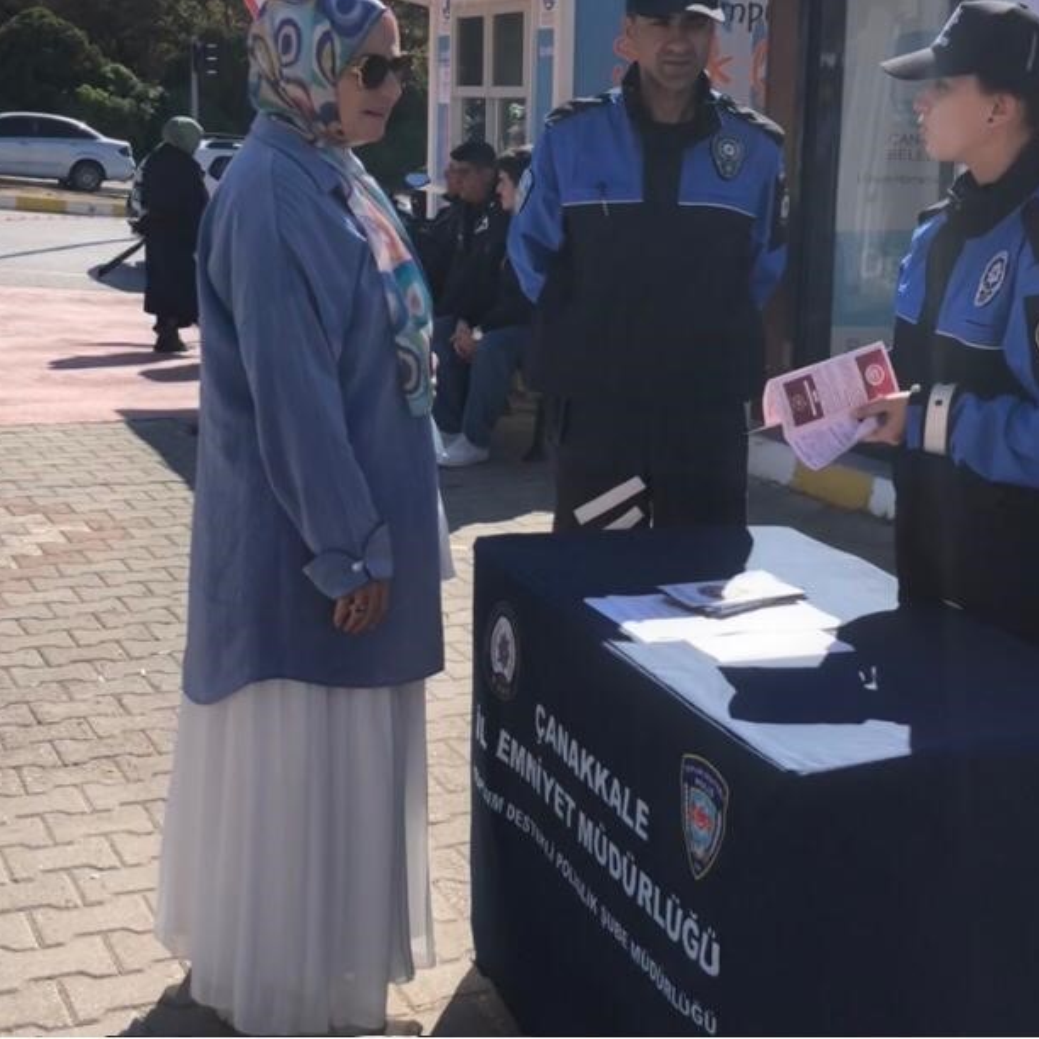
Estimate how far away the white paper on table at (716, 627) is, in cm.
279.9
